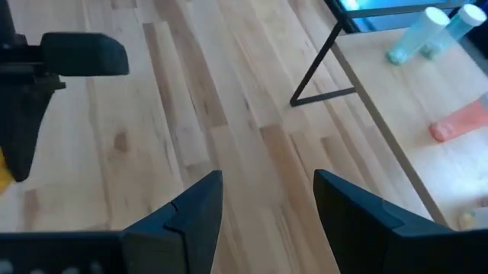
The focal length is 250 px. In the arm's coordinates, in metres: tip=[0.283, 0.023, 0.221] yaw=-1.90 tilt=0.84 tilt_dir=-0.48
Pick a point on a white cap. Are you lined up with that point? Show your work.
White cap: pixel (471, 14)
Where the gripper would land if it went straight down: (227, 234)
Gap right in the image: about 0.235 m
Gap up in the image: about 0.204 m
Image right, in the arm's axes = (cos(yaw), sin(yaw)) = (cos(-1.90), sin(-1.90)) = (-0.323, -0.946)
Image up, in the arm's axes = (-sin(yaw), cos(yaw)) = (0.946, -0.323)
Move = gap right * image right + gap up * image up = 0.235 * (-0.323, -0.946) + 0.204 * (0.946, -0.323) = (0.117, -0.288) m
Goal = tip + move = (0.283, 0.023) + (0.117, -0.288) = (0.400, -0.265) m
Length of the move = sqrt(0.117^2 + (-0.288)^2) = 0.311 m
Lined up (within 0.02 m)? 0.311 >= 0.02, so no
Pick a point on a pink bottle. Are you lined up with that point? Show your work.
Pink bottle: pixel (468, 119)
Where the gripper would land if it went straight down: (227, 234)
Gap right in the image: about 0.204 m
Gap up in the image: about 0.086 m
Image right, in the arm's axes = (cos(yaw), sin(yaw)) = (cos(-1.90), sin(-1.90)) = (-0.323, -0.946)
Image up, in the arm's axes = (-sin(yaw), cos(yaw)) = (0.946, -0.323)
Move = gap right * image right + gap up * image up = 0.204 * (-0.323, -0.946) + 0.086 * (0.946, -0.323) = (0.015, -0.221) m
Goal = tip + move = (0.283, 0.023) + (0.015, -0.221) = (0.298, -0.198) m
Length of the move = sqrt(0.015^2 + (-0.221)^2) = 0.222 m
Lined up (within 0.02 m)? 0.222 >= 0.02, so no
